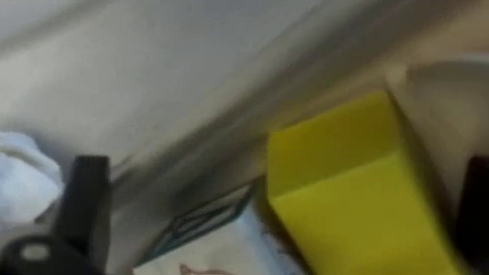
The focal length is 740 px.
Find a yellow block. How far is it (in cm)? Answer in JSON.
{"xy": [368, 219], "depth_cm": 15.2}
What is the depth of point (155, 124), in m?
0.181
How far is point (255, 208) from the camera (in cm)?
15.5
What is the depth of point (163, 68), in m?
0.174
